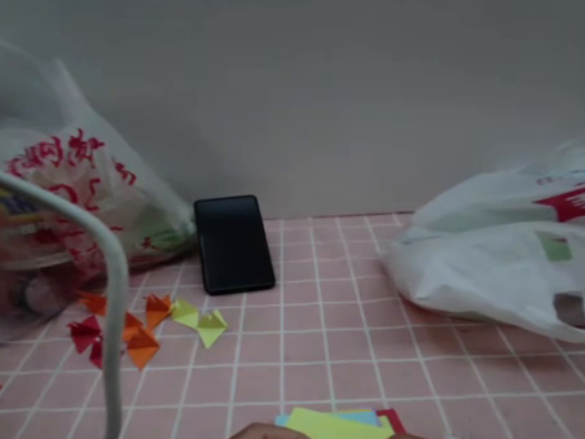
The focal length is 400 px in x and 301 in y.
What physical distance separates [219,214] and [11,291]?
24.1 cm

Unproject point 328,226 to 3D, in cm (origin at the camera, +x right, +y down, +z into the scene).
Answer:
(4.9, 1.5, 56.7)

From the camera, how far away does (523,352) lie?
31.9 centimetres

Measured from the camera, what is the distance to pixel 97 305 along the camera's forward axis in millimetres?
401

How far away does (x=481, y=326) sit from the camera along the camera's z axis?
0.354 m

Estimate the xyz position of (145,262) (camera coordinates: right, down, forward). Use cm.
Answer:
(-17.1, 6.6, 47.0)

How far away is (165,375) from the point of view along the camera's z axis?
0.310 m

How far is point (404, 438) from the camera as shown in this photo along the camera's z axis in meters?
0.180

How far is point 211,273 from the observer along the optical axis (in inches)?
17.19

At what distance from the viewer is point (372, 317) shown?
37.2 cm

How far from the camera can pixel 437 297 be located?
0.924 feet

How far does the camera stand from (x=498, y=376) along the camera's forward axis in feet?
0.960

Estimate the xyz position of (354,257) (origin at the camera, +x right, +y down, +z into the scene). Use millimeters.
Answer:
(73, 59, 479)
